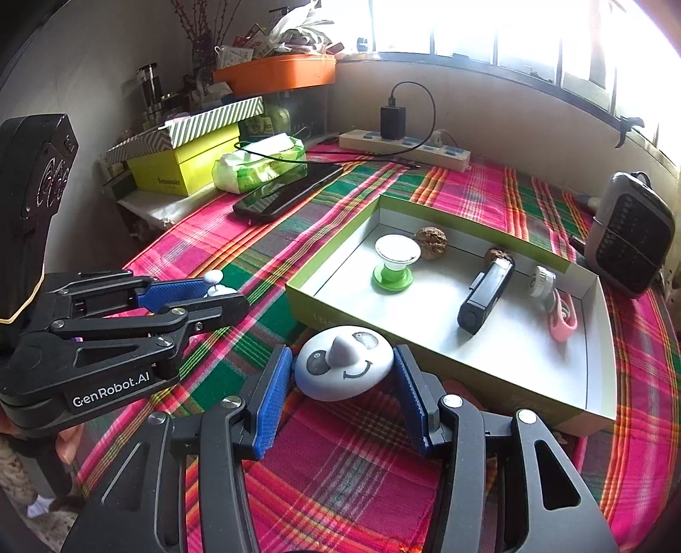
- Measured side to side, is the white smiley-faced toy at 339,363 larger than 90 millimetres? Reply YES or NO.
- NO
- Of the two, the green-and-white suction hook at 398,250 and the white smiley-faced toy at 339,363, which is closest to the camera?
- It looks like the white smiley-faced toy is nearer.
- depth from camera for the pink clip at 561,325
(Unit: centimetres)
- Roughly 14.8 centimetres from the viewpoint.
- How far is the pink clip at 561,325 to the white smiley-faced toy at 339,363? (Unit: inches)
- Somewhere around 7.1 inches.
